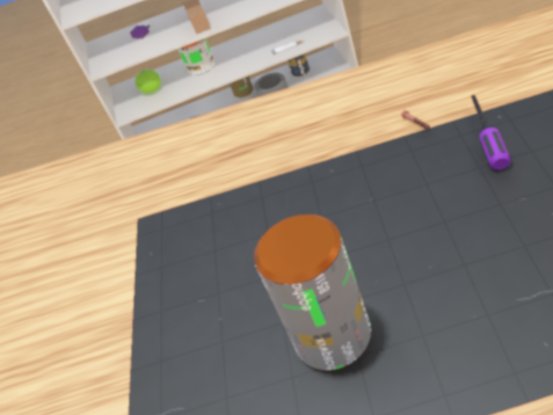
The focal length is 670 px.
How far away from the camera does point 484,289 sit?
56.5 cm

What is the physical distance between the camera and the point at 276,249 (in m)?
0.50

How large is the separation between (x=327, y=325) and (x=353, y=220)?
0.18 metres

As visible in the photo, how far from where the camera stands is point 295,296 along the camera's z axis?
48.7cm

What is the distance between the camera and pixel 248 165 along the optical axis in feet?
2.55

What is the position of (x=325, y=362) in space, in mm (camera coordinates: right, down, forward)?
(40, 123, 545)

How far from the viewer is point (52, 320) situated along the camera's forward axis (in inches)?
27.28

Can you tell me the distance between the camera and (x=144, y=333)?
0.65 metres

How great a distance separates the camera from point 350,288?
1.678 ft

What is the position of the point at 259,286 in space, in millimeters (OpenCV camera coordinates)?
(-15, 74, 643)

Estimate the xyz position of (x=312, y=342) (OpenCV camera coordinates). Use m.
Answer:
(0.028, 0.104, 0.527)

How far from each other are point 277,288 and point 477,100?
1.195 feet

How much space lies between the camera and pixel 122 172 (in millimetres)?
836

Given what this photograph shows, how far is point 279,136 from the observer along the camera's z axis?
79.8cm
